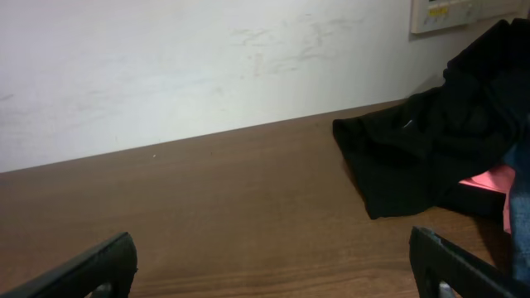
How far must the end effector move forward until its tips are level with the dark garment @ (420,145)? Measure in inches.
around 9.1 inches
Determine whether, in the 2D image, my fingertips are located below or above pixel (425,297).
above
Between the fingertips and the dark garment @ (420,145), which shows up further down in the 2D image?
the fingertips
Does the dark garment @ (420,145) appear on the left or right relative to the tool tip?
right
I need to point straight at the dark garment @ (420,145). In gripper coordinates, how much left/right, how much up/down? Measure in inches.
right 7.6 inches and down 2.5 inches
